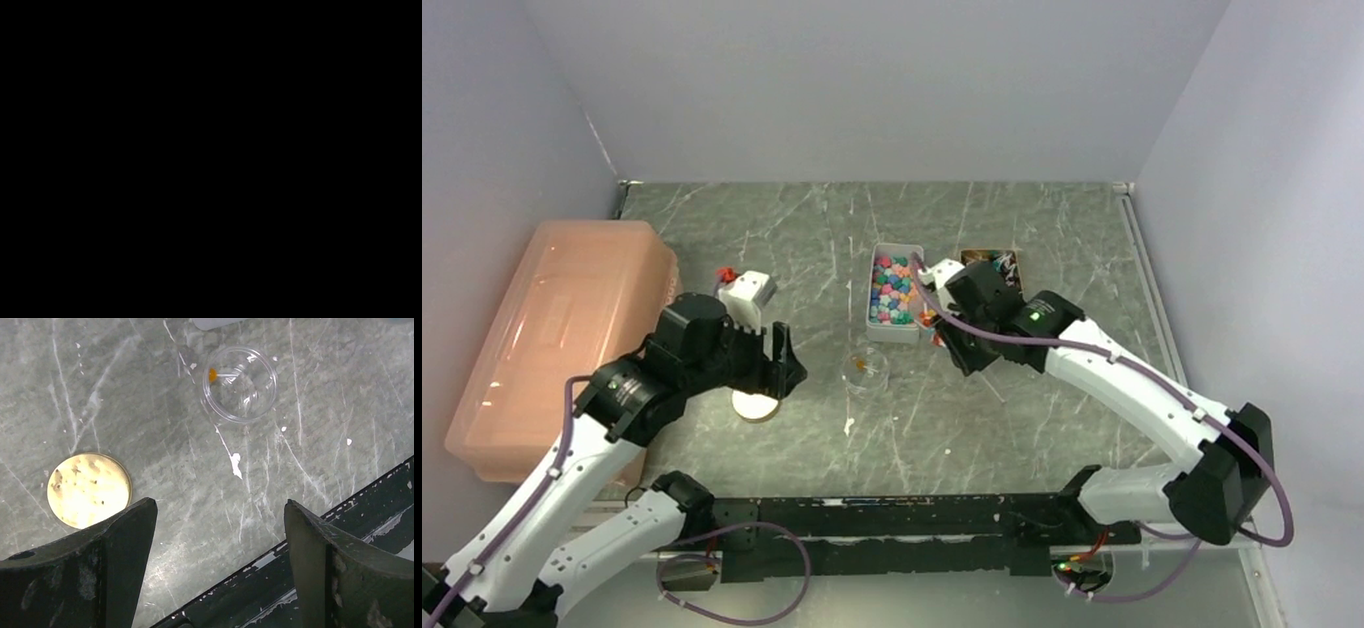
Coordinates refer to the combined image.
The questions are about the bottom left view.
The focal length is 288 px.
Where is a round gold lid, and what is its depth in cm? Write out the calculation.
Location: (89, 490)
Endpoints: (50, 507), (124, 470)
Span in the image = √((124 - 50)² + (507 - 470)²) = 83 px
Actual span ≈ 8.4 cm
Distance from the camera = focal length · actual span / span in the image = 288 · 8.4 / 83 = 29.1 cm
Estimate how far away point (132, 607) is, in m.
0.115
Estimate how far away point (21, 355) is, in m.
0.299
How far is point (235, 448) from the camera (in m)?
0.368
